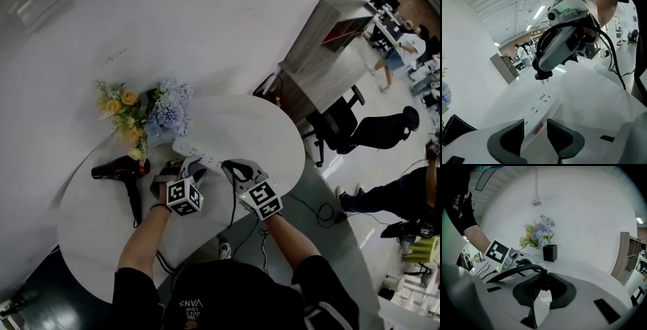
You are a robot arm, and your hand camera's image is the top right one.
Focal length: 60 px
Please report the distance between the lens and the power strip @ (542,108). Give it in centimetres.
~12.7 cm
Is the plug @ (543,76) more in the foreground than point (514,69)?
yes
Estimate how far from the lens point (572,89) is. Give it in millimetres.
~184 mm
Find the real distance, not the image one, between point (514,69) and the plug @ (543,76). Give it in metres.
~1.617 m
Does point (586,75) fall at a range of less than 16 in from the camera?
yes
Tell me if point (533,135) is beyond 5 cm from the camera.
yes
